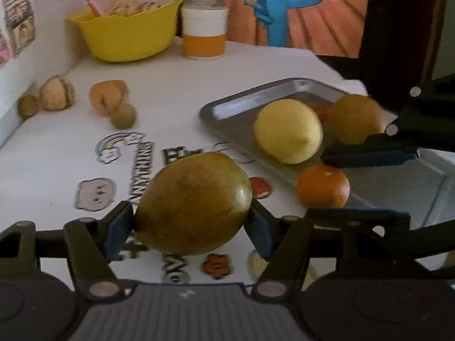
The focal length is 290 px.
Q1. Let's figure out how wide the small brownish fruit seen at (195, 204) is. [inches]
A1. 2.1

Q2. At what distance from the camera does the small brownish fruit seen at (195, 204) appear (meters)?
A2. 0.129

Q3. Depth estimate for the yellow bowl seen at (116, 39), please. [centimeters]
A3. 43.3

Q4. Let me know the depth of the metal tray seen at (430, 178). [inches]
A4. 8.0

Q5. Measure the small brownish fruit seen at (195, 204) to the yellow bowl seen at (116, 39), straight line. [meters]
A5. 0.378

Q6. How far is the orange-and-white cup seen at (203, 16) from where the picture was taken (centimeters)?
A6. 45.3

